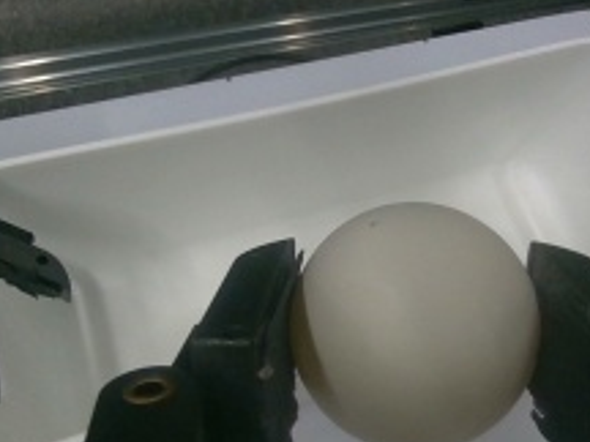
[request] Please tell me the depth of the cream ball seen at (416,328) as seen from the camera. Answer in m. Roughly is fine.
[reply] 0.08 m
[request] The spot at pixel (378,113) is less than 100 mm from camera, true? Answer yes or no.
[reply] no
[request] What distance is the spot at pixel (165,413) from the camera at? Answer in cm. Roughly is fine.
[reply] 7 cm
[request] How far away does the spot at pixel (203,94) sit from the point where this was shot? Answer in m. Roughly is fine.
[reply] 0.35 m
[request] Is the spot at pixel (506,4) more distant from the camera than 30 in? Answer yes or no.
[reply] yes
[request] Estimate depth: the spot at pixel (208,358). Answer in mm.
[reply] 74 mm
